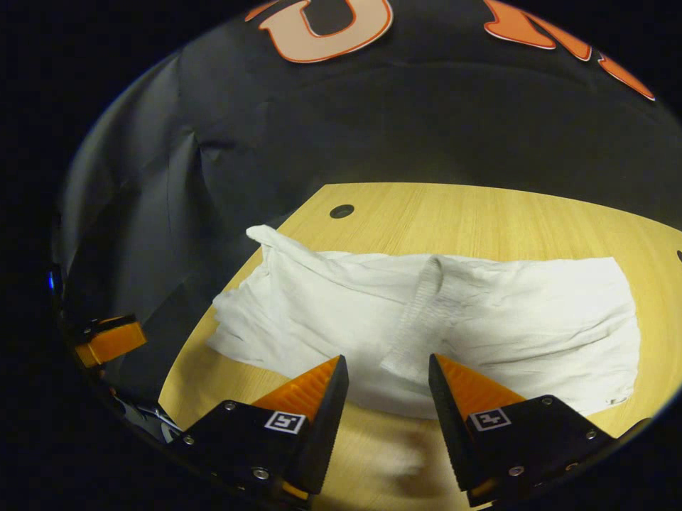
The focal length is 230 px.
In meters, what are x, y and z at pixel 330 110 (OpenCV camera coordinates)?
(-0.038, -0.334, 0.377)

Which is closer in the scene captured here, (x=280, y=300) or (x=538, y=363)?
(x=538, y=363)

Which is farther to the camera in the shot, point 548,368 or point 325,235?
point 325,235

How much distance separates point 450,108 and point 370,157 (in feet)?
0.704

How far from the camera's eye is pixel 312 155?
50.1 centimetres

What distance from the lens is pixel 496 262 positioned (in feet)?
0.879

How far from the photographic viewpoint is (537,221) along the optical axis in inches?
12.44

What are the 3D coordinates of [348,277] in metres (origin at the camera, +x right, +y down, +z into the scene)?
(0.011, 0.037, 0.344)

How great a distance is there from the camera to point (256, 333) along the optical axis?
1.038 feet

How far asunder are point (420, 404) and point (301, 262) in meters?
0.299

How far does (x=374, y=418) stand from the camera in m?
0.182

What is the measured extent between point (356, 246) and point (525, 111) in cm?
43.4

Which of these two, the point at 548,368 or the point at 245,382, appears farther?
the point at 245,382

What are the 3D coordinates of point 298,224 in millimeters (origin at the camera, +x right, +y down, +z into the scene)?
(-108, -87, 561)

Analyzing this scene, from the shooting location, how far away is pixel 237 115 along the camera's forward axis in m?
0.425

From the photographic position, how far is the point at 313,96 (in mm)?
353

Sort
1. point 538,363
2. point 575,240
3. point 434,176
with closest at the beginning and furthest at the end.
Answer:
point 538,363 → point 575,240 → point 434,176

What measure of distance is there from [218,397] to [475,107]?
0.673 meters

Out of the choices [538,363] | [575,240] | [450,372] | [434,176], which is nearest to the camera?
[450,372]

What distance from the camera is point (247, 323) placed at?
337 mm

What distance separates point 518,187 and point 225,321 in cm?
65.7

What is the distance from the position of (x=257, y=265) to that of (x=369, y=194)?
1.143 feet

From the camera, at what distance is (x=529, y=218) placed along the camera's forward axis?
0.330 metres
